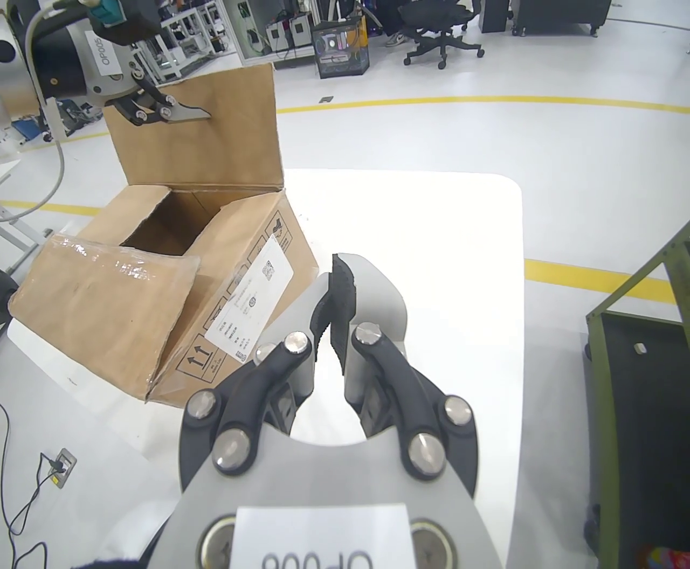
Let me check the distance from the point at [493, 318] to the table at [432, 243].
Best guess: 14cm.
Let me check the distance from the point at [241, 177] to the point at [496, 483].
Best guess: 42cm.
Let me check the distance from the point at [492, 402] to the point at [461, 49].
Best guess: 330cm.
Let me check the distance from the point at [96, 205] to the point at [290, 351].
Best guess: 290cm.
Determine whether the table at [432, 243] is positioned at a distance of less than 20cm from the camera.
No
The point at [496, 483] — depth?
I'd say 23cm.
